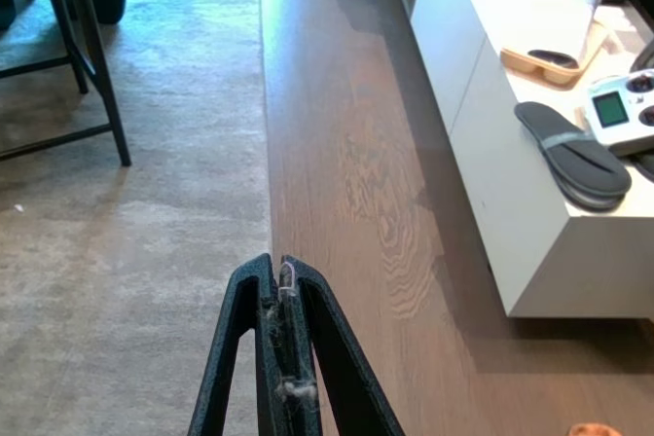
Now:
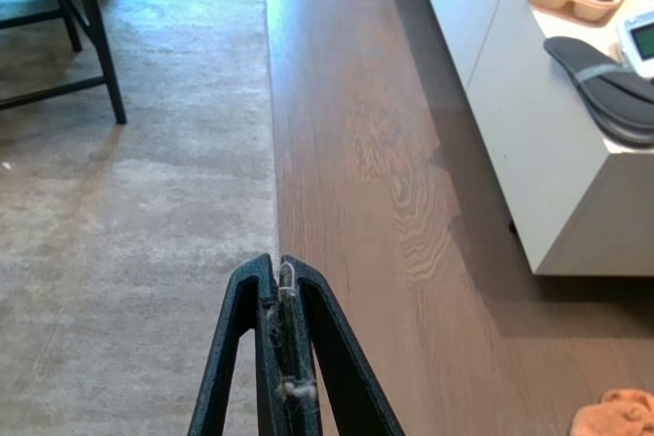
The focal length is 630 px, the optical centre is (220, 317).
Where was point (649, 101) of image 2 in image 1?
[606, 169]
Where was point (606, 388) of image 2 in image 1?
[574, 422]
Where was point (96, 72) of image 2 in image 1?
[101, 114]
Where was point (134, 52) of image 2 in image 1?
[137, 93]
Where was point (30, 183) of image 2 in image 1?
[42, 225]
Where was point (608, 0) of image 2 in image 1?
[574, 67]
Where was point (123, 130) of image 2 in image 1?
[127, 172]
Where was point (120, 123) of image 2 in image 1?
[124, 165]
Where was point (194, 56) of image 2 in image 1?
[194, 98]
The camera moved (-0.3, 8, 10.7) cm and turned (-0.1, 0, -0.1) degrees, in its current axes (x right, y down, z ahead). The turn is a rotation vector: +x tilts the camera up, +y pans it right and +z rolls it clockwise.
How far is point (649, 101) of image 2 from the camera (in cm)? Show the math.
Same point in image 1: (606, 169)
Lens distortion: too large to triangulate
Depth ≈ 96.7 cm
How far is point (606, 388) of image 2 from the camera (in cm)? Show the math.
Same point in image 1: (574, 422)
Lens distortion: small
Without the rotation = (574, 422) rotated by (0.1, 0, 0.1) degrees = (574, 421)
Parallax in y = 421 - 388 = 33 px
Pixels from centre = 421 - 317 = 104 px
Depth = (focal length · move down - pixels from centre · move ahead) / parallax = (630 · 8 - 104 · 10.7) / 33 = (5040 - 1112.8) / 33 = 3927.2 / 33 = 119.0 cm
